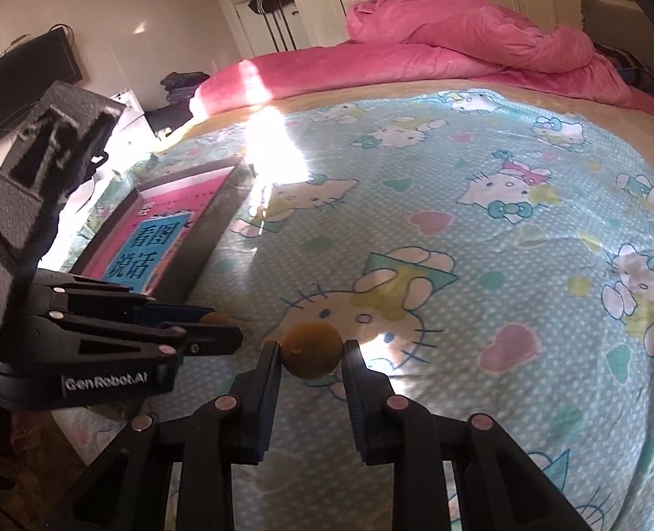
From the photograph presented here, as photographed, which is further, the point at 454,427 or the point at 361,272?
the point at 361,272

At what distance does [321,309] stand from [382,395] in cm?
10.5

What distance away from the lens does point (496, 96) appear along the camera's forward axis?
1.077 ft

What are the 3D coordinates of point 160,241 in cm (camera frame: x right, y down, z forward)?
(-19.0, -2.9, 28.4)

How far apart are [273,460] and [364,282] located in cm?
12.5

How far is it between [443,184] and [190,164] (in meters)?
0.431

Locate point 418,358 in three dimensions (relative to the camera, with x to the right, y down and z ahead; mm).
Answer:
(50, 50, 143)

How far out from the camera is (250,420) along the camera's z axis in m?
0.069

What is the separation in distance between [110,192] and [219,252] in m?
0.476

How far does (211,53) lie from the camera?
6.969ft

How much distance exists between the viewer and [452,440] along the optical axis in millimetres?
62

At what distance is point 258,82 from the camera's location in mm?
676

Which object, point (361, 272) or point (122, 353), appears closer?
point (122, 353)

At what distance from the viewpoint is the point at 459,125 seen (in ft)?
1.060

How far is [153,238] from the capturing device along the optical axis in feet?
0.973

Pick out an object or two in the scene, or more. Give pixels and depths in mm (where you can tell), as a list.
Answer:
- dark tray (206, 235): 247 mm
- pink duvet (454, 42)

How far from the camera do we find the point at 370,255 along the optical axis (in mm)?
204

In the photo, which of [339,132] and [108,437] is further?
[339,132]
